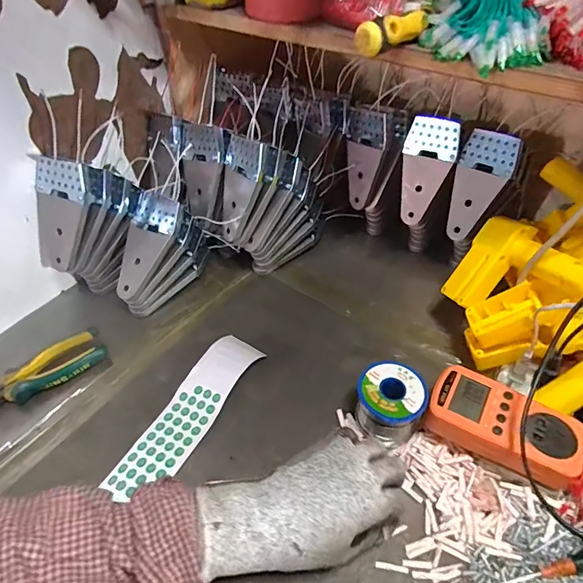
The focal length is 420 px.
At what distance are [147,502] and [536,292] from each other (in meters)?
0.426

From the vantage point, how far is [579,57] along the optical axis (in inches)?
12.96

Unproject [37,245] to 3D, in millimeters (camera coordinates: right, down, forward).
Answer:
(-327, -59, 539)

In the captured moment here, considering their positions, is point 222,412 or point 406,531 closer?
point 406,531

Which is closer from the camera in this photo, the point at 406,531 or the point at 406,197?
the point at 406,531

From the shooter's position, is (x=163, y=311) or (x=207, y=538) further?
(x=163, y=311)

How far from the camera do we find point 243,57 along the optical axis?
2.033ft

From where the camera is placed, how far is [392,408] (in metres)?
0.393

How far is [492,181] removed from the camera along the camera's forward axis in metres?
0.522

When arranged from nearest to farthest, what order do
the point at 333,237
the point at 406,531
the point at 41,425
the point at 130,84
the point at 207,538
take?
the point at 207,538 < the point at 406,531 < the point at 41,425 < the point at 130,84 < the point at 333,237

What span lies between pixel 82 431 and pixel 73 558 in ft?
0.664

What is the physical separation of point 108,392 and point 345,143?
1.463 feet

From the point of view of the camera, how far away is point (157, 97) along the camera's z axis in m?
0.598

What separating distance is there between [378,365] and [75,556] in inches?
11.48

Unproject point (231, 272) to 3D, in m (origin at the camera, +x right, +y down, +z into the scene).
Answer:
(-0.088, -0.027, 0.612)

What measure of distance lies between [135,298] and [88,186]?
0.144m

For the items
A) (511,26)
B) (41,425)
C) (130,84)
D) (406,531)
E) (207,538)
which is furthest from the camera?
(130,84)

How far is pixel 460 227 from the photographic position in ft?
1.824

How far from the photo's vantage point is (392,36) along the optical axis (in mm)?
348

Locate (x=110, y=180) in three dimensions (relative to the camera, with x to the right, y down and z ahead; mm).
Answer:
(-225, -138, 520)

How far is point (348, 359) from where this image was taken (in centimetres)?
50.6

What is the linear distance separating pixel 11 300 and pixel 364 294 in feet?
1.533

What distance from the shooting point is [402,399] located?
1.309ft
